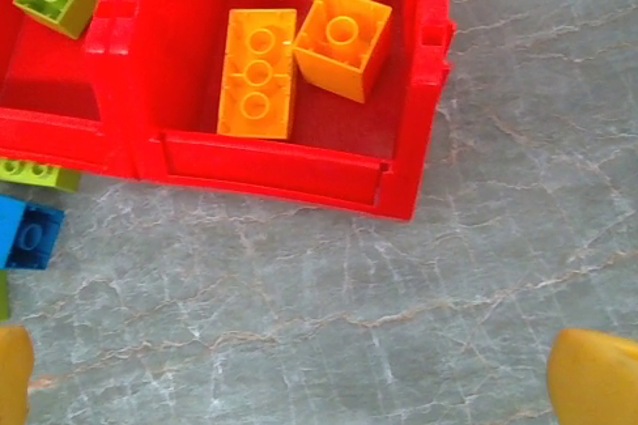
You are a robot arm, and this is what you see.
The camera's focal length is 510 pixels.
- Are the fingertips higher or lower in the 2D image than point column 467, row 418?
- higher
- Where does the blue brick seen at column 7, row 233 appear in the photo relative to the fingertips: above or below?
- above
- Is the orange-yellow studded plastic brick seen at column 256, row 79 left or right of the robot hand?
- left
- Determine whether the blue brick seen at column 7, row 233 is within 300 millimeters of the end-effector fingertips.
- yes
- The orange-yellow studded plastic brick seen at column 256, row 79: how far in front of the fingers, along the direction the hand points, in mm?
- 165 millimeters
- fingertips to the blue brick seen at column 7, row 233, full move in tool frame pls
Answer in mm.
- 131 millimeters to the left, 60 millimeters down and 127 millimeters forward
